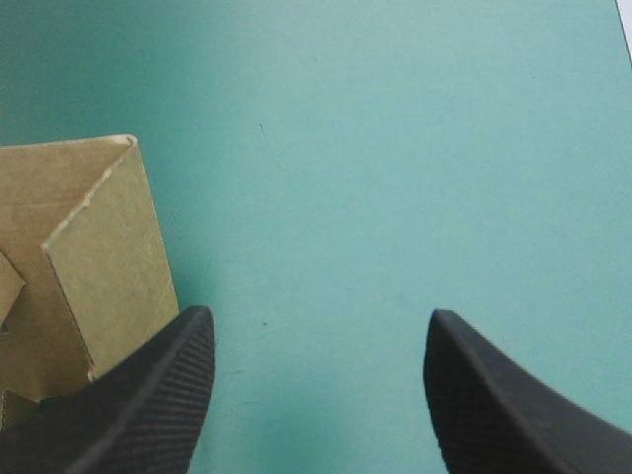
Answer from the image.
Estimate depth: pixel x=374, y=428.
The depth is 0.342m.
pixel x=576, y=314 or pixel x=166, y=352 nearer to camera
Should be pixel x=166, y=352.
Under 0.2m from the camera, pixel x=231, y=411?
nope
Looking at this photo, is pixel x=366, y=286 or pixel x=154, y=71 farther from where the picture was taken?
Pixel x=154, y=71 is deeper.
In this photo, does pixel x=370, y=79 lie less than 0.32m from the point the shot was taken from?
nope
